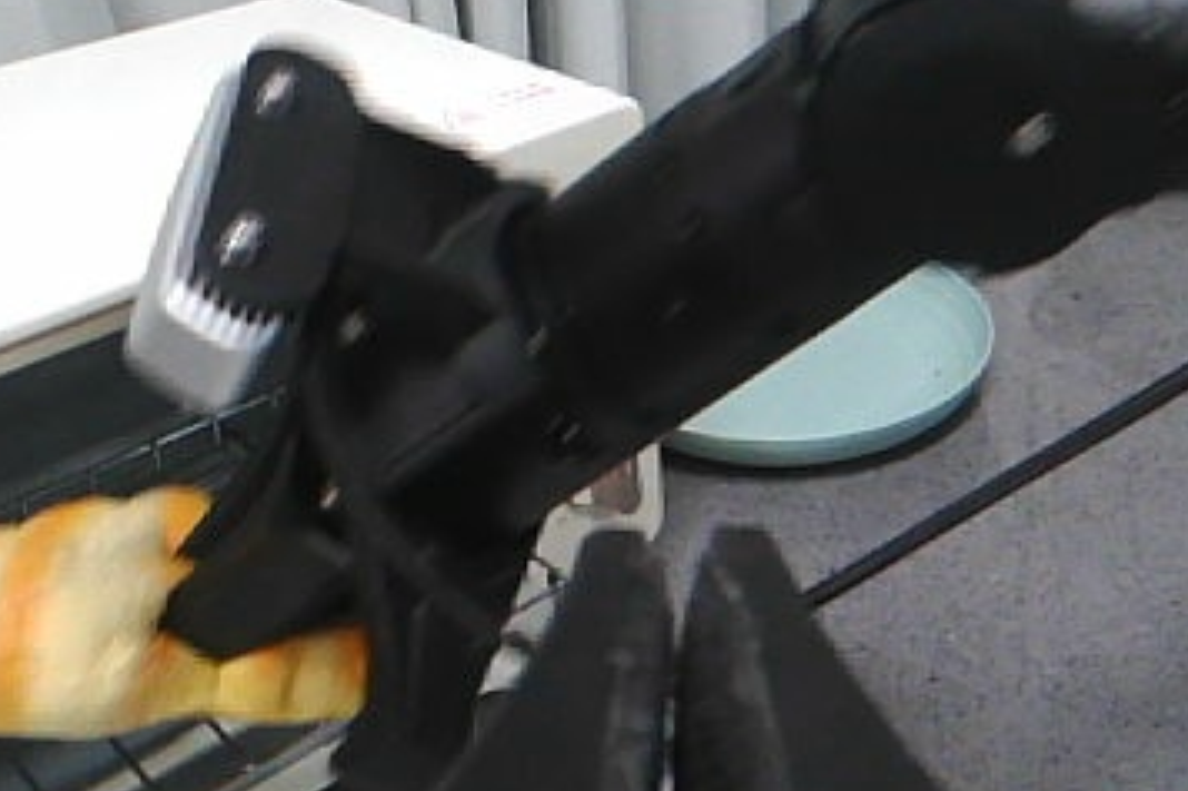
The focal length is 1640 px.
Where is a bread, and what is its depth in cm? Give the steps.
Location: (11, 629)
Edge pixels: (48, 513), (63, 736)
Size in the image = sqrt((63 - 48)^2 + (736 - 513)^2) = 224 px
Real size: about 5.5 cm
Distance from the camera = focal length * real size / size in the image = 1640 * 5.5 / 224 = 40.3 cm
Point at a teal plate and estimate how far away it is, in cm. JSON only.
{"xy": [899, 362], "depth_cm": 76.7}
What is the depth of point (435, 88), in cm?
55.5
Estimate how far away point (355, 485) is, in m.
0.316
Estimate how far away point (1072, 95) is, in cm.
27.2
